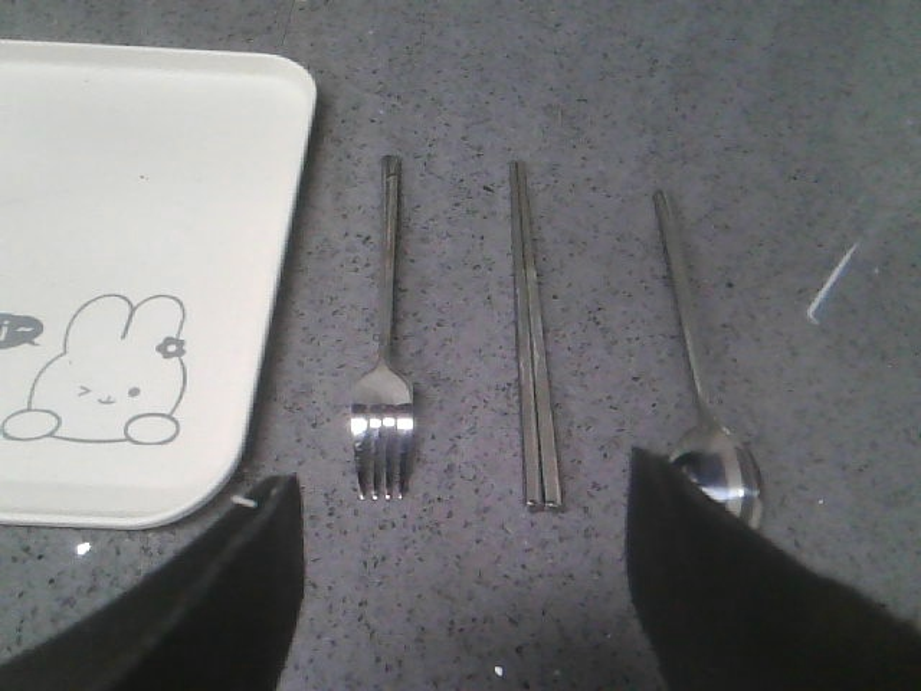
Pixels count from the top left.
**Question:** Is the white plate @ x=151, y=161 still farther away than 60 centimetres along the line the tool tip is pointing?
**Answer:** nope

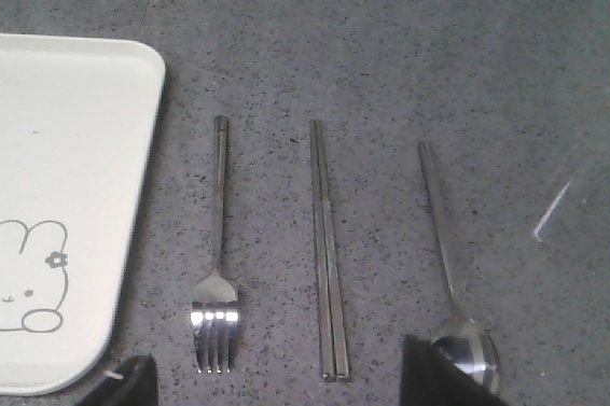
**Question:** Is the spoon still farther away than 10 centimetres along the line the tool tip is pointing?
**Answer:** yep

